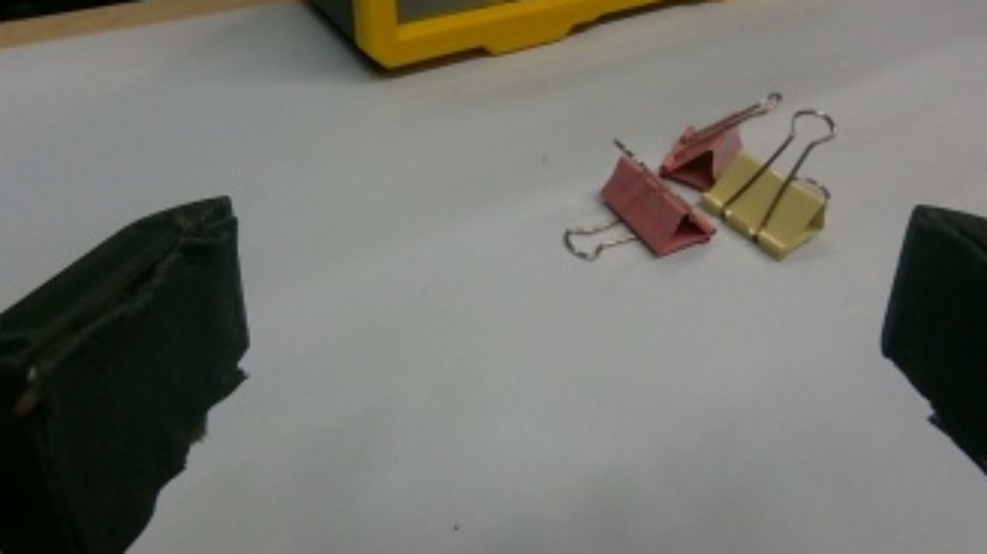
If the frame stays fixed, which way must the picture move to put the pink clip seen at (654, 209) in the centre, right or left?
left
If a crop mistakenly cut the pink clip seen at (654, 209) out of the photo, which half was kept, left or right?
left
